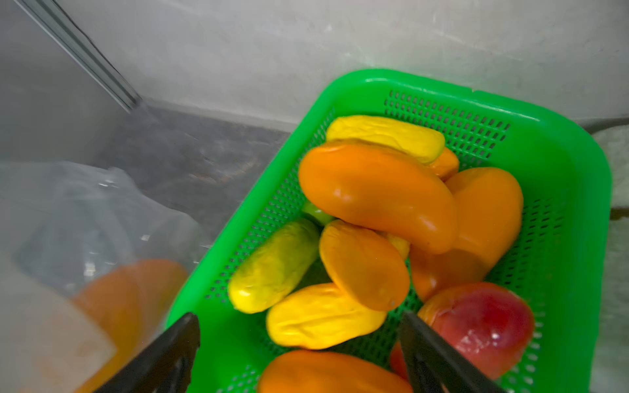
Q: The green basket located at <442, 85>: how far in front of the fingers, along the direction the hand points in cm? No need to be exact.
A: 19 cm
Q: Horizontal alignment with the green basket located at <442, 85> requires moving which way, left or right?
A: Right
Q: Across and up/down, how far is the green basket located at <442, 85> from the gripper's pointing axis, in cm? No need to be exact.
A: Right by 14 cm, then up by 8 cm
